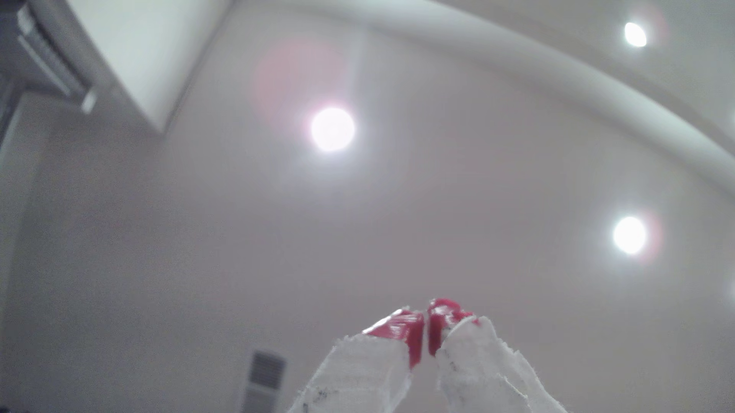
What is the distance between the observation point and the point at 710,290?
1.87 m

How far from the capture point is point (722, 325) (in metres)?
1.84

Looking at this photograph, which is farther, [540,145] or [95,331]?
[540,145]

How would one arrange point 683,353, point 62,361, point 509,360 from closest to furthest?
point 509,360 < point 62,361 < point 683,353

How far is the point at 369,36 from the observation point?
186.8 cm

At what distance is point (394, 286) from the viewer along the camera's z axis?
1647mm

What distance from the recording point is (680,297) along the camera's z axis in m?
1.82

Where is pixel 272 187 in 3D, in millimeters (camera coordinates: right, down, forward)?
(-410, -103, 1668)

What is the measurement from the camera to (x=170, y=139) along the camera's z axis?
165.7 centimetres

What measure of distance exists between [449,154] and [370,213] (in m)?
0.39

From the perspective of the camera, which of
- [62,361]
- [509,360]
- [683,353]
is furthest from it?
[683,353]

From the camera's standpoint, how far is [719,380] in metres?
1.77

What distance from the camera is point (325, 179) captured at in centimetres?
170.1

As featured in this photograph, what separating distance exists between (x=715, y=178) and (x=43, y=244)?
3.37 meters

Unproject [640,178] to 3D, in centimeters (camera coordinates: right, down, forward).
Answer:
(119.6, -18.0, 192.2)

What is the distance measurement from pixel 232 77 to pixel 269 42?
8.58 inches

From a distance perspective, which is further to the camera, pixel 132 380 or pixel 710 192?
pixel 710 192

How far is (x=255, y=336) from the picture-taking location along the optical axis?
1545 mm

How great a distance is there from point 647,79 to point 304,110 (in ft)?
5.04

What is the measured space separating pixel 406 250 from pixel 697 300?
1.54 metres

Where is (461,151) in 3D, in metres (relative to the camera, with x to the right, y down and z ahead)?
(0.292, -0.249, 1.801)

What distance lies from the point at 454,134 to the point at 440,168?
0.519ft

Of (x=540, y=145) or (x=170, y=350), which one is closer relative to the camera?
(x=170, y=350)
